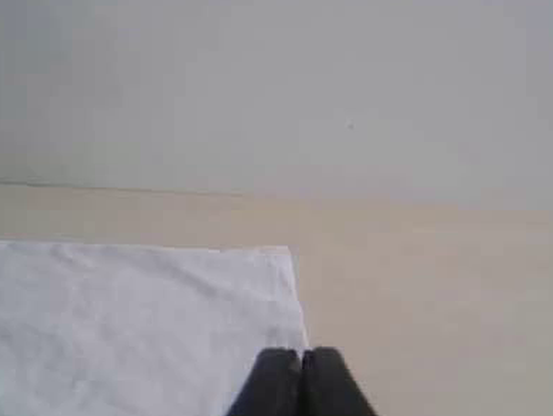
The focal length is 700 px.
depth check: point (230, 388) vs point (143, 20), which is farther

point (143, 20)

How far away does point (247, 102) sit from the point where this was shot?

649 mm

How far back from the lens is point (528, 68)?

618 mm

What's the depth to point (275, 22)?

604 mm

